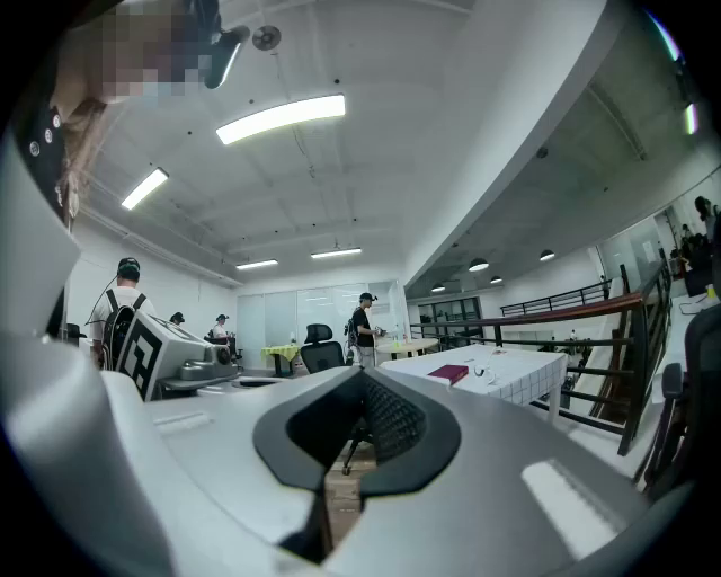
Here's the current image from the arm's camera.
<question>How far away from the viewer does pixel (355, 223) sit? A rough figure will do. Tell me briefly.</question>
<answer>Pixel (355, 223) lies at roughly 4.2 m from the camera.</answer>
<question>How far away from the viewer does pixel (221, 272) sit? A rough figure will do. Tell me briefly.</question>
<answer>Pixel (221, 272) lies at roughly 4.0 m from the camera.</answer>
<question>How far away from the viewer does pixel (340, 171) sit? A rough figure will do. Tell me briefly.</question>
<answer>Pixel (340, 171) lies at roughly 2.7 m from the camera.</answer>
<question>How far away from the viewer does pixel (220, 293) sit? A rough figure will do. Tell me briefly.</question>
<answer>Pixel (220, 293) lies at roughly 4.3 m from the camera.</answer>
<question>How far away from the viewer does pixel (483, 294) sit? A rough figure will do. Tell me briefly.</question>
<answer>Pixel (483, 294) lies at roughly 6.3 m from the camera.</answer>
<question>How far away from the viewer does pixel (430, 282) sit? A rough figure will do. Tell me briefly.</question>
<answer>Pixel (430, 282) lies at roughly 6.2 m from the camera.</answer>
<question>What depth does the camera see pixel (338, 295) at? A rough figure will do. Tell me briefly.</question>
<answer>The distance from the camera to pixel (338, 295) is 4.8 m.</answer>
